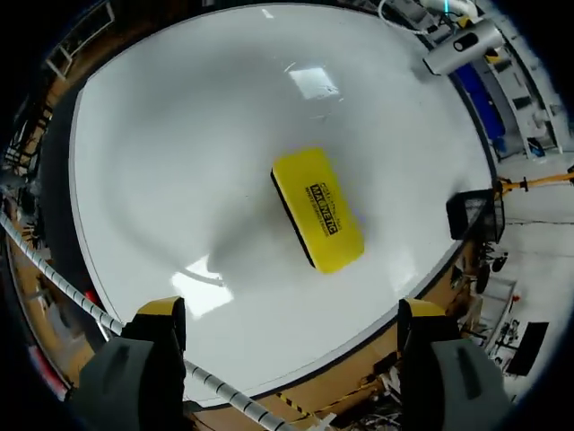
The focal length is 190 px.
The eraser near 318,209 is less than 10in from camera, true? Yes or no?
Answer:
Yes.
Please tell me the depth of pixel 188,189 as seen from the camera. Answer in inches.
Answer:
6in.
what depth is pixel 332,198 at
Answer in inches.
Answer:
6in.
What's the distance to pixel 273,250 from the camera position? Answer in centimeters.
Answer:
18cm.
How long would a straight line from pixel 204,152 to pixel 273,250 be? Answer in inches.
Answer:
5in.
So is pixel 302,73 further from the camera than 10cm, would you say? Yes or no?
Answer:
Yes.
